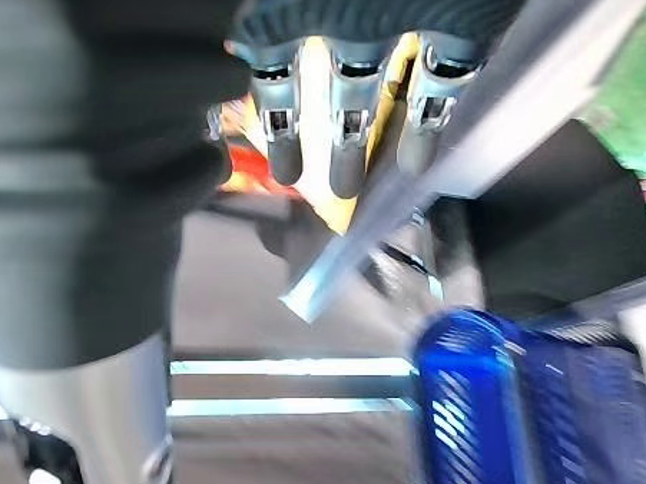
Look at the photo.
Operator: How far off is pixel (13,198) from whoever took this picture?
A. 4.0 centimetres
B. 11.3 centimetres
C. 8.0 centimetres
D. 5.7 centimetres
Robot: D. 5.7 centimetres
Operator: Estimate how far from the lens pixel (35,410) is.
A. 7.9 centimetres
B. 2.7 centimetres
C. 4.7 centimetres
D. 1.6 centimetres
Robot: A. 7.9 centimetres
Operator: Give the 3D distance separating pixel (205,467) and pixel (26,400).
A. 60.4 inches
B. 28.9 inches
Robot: B. 28.9 inches
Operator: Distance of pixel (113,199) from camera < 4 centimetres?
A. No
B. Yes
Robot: A. No
